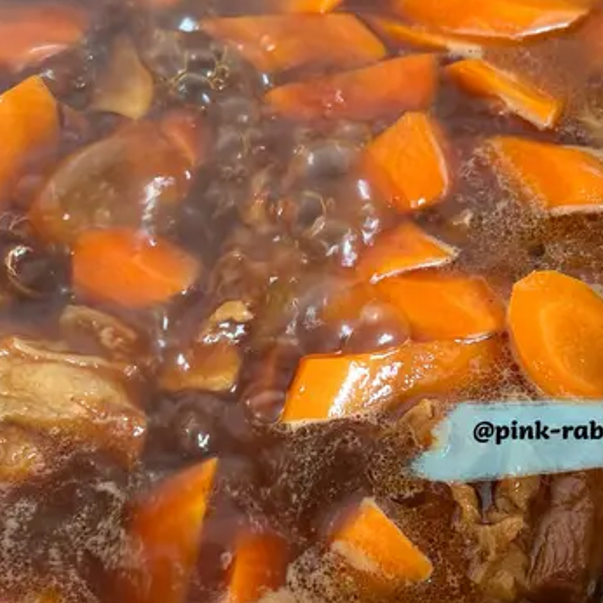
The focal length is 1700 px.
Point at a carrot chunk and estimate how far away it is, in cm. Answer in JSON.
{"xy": [386, 377], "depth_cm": 44.9}
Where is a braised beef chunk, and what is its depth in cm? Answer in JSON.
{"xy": [56, 394], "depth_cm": 43.5}
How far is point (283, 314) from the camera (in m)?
0.454
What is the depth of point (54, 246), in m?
0.464
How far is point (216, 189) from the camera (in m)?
0.479
